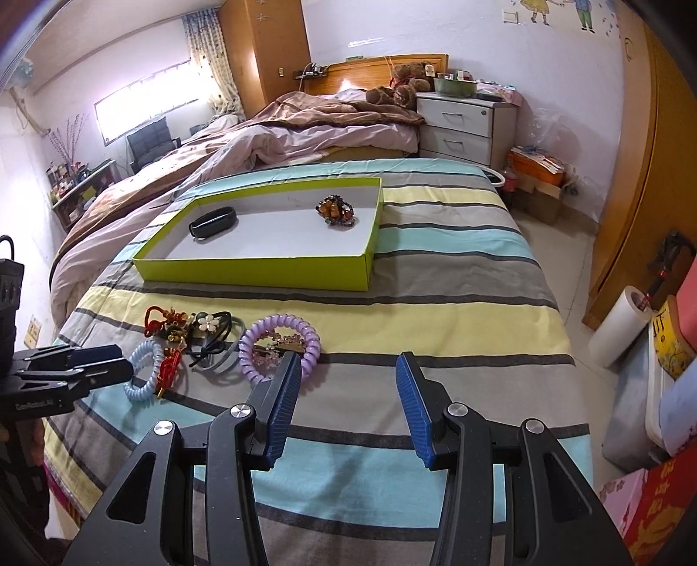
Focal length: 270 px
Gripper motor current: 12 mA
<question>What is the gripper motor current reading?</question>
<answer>The gripper motor current reading is 12 mA.</answer>
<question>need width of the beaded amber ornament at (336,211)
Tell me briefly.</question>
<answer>Probably around 4.0cm.</answer>
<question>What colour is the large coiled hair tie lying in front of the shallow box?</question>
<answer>The large coiled hair tie is light purple.</answer>
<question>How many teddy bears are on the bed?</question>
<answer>There is one teddy bear on the bed.</answer>
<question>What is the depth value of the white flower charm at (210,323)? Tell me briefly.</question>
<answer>Maybe 18.6cm.</answer>
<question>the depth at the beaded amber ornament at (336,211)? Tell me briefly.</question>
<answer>Around 26.9cm.</answer>
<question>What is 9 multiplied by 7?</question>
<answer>9 multiplied by 7 is 63.</answer>
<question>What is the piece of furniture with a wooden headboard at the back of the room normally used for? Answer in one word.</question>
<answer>Sleeping</answer>
